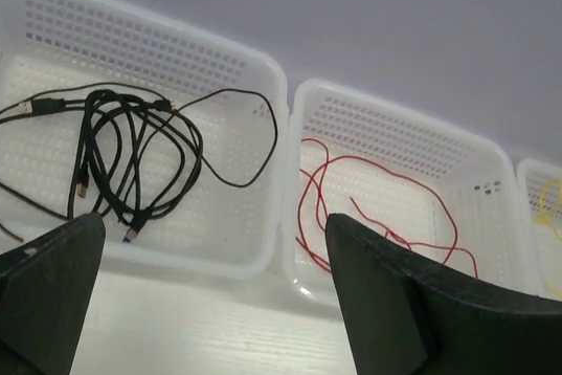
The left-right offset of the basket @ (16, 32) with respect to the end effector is 9.1 inches to the left.
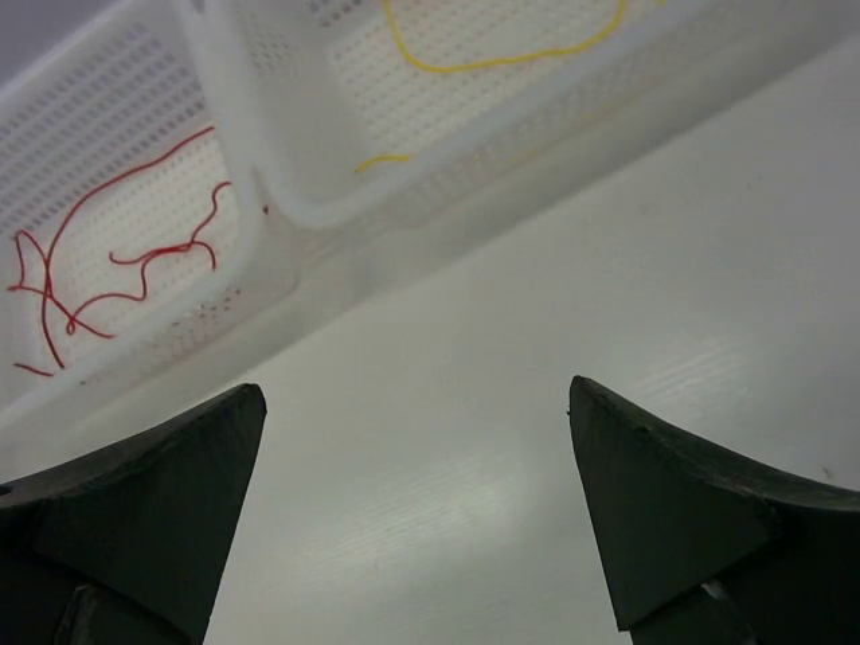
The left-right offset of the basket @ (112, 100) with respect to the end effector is 10.0 inches to the left.
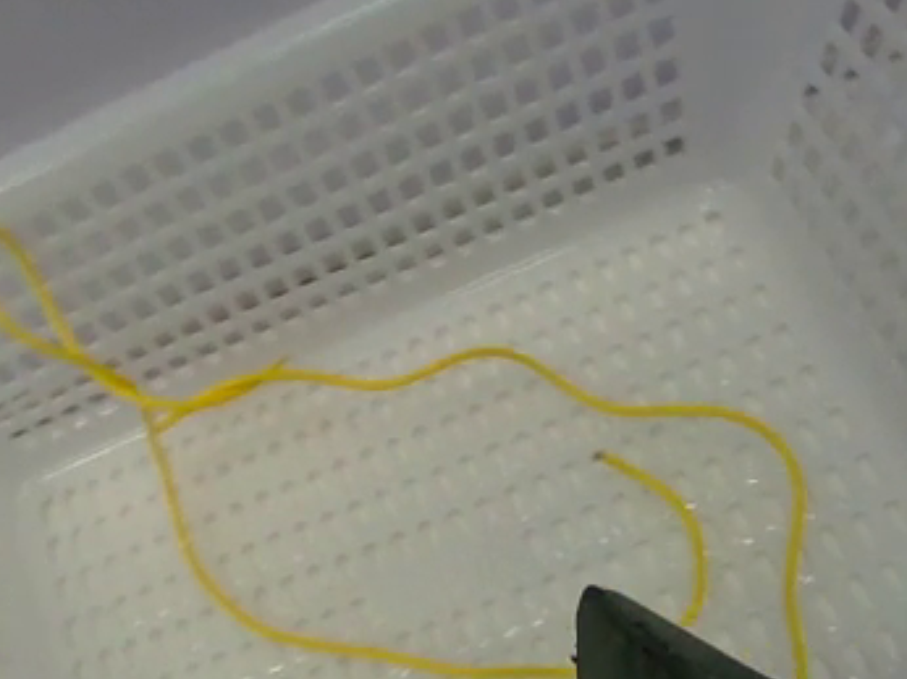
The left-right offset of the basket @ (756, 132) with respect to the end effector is 5.7 inches to the right.
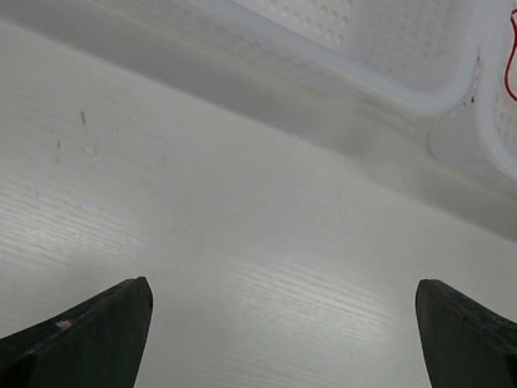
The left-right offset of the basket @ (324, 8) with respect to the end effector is 1.0 inches to the right.
